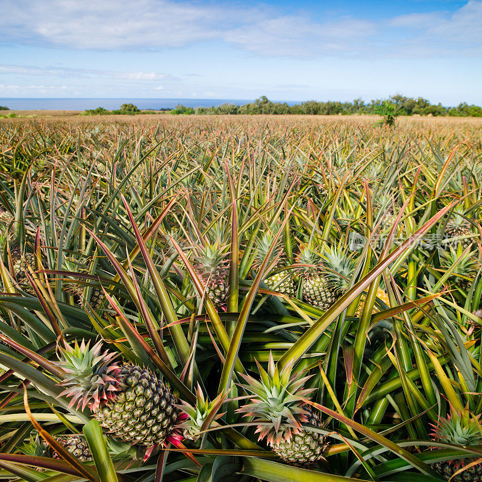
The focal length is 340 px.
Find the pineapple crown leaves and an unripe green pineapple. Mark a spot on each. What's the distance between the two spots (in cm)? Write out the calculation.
Pineapple crown leaves: pixel (276, 402), depth: about 56.7 cm
Unripe green pineapple: pixel (119, 394), depth: about 56.6 cm
Difference across the image: about 26.2 cm
Depth difference = 56.7 - 56.6 = 0.1 cm
Distance = sqrt(difference across the image^2 + depth difference^2) = sqrt(26.2^2 + 0.1^2) = 26.2 cm
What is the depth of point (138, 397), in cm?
57.1
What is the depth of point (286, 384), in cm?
57.5
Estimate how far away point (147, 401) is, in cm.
58.2
